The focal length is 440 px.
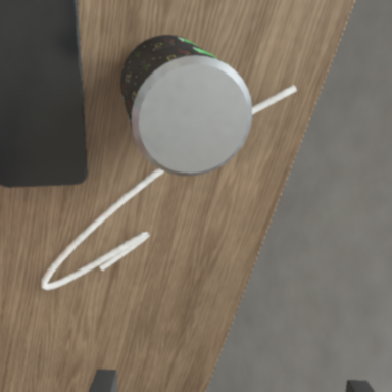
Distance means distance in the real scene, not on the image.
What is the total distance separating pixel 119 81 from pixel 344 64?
0.614 m

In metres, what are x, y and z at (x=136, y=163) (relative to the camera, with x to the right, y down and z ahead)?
(-0.052, -0.028, 0.380)

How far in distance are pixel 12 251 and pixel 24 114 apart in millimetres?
132

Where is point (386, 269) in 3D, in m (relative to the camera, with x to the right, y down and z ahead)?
(0.281, 0.109, 0.659)

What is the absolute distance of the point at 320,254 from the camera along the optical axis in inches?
32.24

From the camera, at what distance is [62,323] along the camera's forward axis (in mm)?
439

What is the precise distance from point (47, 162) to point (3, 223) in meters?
0.075

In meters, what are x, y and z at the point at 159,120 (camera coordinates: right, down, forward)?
(-0.021, -0.044, 0.254)

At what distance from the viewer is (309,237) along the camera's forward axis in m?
0.862

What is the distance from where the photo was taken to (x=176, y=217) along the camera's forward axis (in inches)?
16.25

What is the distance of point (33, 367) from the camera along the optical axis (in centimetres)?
45.7

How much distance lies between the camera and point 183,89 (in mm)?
248

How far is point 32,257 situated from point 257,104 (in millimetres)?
247

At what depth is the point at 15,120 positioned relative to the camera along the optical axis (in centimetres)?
33.4

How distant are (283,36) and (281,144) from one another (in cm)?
9.4

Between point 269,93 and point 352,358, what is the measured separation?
19.84 inches

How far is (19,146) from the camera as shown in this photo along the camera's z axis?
1.125 feet

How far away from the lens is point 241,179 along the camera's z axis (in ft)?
1.345
